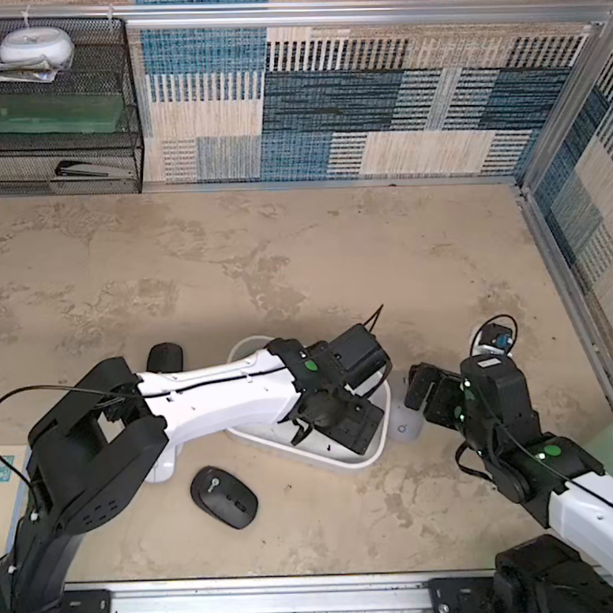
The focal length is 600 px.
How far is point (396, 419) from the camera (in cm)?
88.7
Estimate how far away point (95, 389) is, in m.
0.512
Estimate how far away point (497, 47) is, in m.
1.035
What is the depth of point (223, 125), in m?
1.157
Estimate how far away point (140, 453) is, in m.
0.473
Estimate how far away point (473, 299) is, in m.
1.052
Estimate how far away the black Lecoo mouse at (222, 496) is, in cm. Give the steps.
True size ≈ 10.2 cm
Edges: (190, 478), (255, 514)
Size in pixels = √((255 - 190)² + (514 - 478)²) = 74 px
Depth = focal length × true size / size in pixels = 600 × 10.2 / 74 = 82.7 cm
